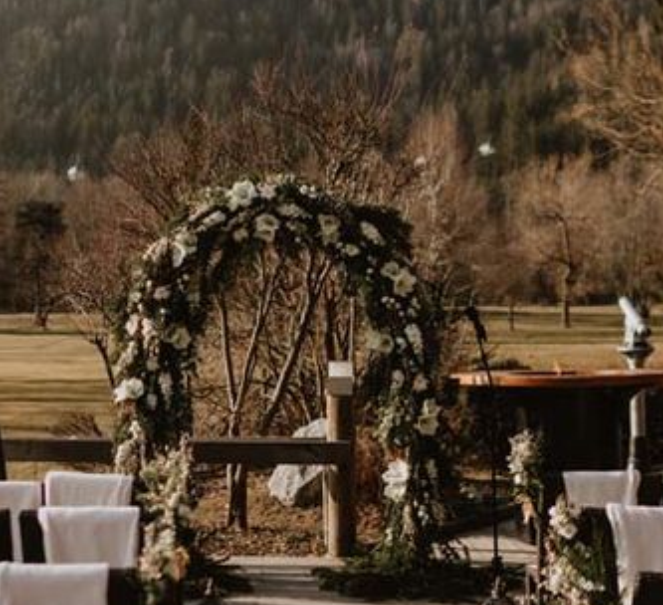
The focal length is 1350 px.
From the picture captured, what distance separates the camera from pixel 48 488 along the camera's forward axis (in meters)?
5.96

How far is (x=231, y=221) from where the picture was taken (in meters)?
8.73

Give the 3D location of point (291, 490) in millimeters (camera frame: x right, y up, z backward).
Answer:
(-314, -1548, -11544)

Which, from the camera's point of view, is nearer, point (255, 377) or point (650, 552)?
point (650, 552)

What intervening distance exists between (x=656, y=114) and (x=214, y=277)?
1423 cm

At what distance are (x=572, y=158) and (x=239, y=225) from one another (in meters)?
45.0

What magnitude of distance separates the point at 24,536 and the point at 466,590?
3588 millimetres

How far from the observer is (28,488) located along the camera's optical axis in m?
5.97

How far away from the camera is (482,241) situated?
32061 mm

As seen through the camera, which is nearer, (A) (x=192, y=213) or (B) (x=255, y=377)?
(A) (x=192, y=213)

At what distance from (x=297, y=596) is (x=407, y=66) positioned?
1522 centimetres

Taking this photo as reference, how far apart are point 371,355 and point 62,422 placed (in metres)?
12.0

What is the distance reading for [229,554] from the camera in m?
9.67

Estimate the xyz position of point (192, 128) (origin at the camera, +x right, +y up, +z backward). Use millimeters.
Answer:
(-1828, 2298, -17855)

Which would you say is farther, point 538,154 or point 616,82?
point 538,154

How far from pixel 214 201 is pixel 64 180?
60562mm

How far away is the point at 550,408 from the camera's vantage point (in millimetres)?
11395

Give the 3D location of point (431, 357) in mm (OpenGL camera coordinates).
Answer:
(634, -344, -8607)

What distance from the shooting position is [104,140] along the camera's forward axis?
78.5m

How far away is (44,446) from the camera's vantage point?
9.41 m

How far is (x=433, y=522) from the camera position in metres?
8.26

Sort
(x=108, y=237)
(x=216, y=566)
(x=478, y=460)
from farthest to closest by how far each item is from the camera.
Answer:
(x=108, y=237)
(x=478, y=460)
(x=216, y=566)

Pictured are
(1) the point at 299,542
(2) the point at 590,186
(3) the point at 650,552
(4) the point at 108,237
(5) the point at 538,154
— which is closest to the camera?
(3) the point at 650,552
